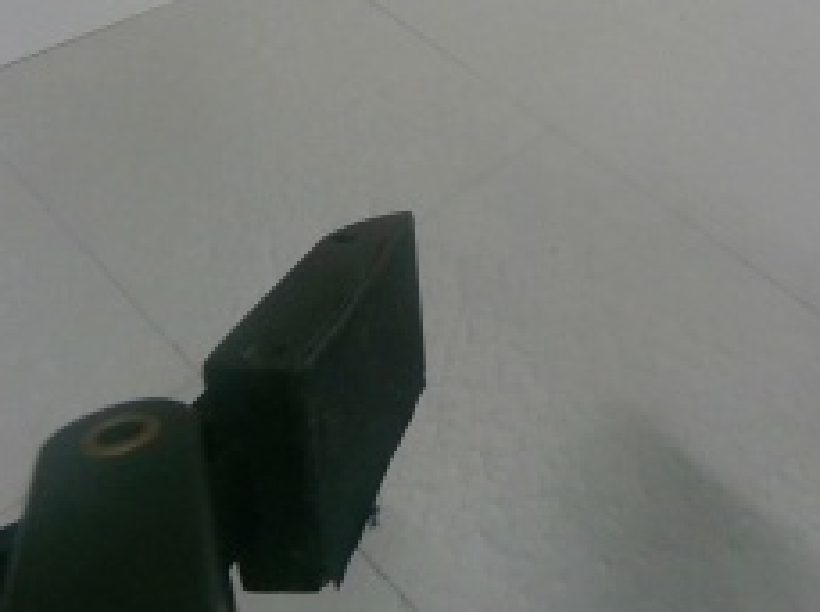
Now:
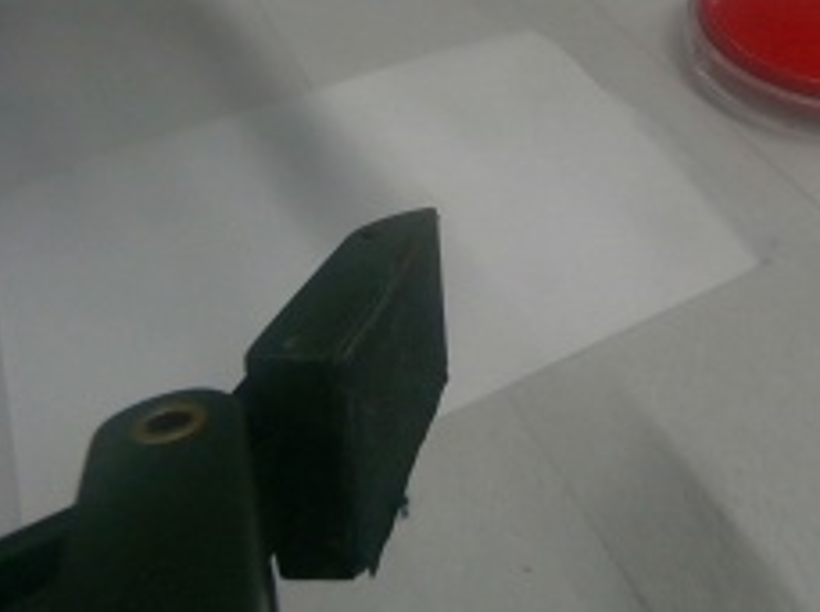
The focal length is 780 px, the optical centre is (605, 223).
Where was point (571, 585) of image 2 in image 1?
out of view
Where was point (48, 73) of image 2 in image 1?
out of view
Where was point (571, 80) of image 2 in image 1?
out of view
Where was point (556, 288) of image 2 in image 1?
[10, 19]
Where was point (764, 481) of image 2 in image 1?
[184, 125]
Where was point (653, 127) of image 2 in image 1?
out of view
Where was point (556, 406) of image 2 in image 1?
out of view
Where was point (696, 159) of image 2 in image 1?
out of view
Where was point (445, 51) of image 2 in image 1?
out of view
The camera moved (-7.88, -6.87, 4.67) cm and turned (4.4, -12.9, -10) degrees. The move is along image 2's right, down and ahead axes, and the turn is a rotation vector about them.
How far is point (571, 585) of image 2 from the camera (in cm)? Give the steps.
Match in image 1: out of view, so can't triangulate
Depth ≈ 12.9 cm
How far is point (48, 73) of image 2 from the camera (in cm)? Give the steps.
Match in image 1: out of view, so can't triangulate
Depth ≈ 20.7 cm
